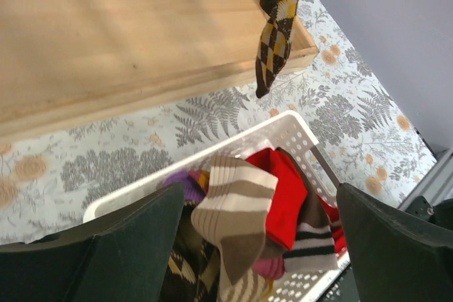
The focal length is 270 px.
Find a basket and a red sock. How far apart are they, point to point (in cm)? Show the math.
Basket: pixel (282, 132), depth ≈ 42.6 cm
Red sock: pixel (270, 160), depth ≈ 34.7 cm
Gap across the image ≈ 4.7 cm
Depth gap = 42.6 - 34.7 = 7.9 cm
Total distance = √(gap across the image² + depth gap²) = √(4.7² + 7.9²) = 9.2 cm
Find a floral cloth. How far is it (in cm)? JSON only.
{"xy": [62, 168], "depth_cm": 32.3}
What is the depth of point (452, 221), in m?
0.401
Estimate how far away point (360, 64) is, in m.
0.665
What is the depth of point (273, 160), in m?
0.343
